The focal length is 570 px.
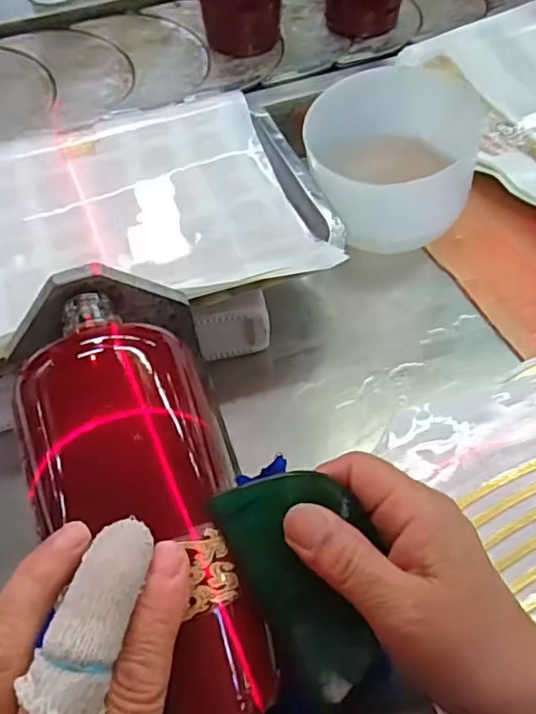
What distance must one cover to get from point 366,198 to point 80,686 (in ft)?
1.075

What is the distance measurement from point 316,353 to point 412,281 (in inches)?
3.72

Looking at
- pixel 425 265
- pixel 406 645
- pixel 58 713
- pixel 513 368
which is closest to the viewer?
pixel 58 713

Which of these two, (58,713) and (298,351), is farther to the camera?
(298,351)

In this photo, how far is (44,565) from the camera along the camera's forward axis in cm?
19.6

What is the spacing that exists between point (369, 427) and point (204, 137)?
25.9 centimetres

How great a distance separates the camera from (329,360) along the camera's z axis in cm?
40.1

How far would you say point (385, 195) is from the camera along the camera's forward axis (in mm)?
390

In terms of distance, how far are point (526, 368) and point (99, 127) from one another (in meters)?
0.369

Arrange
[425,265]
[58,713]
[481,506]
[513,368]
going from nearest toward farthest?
[58,713] → [481,506] → [513,368] → [425,265]

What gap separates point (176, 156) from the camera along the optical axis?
0.441 meters

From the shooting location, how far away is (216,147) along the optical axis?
17.44 inches

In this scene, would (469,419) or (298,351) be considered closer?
(469,419)

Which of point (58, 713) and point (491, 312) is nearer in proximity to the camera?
point (58, 713)

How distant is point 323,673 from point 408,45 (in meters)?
0.547

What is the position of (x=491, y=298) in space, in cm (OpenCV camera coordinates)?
(16.4, -4.3, 42.0)

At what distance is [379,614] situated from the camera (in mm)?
211

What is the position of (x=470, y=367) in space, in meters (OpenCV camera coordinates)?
(0.137, 0.007, 0.384)

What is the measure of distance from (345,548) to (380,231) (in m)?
0.248

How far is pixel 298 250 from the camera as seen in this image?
0.372 metres

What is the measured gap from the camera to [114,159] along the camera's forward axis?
17.28 inches

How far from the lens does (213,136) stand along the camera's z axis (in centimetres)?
44.7

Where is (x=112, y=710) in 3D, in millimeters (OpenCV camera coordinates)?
(-48, 109, 176)
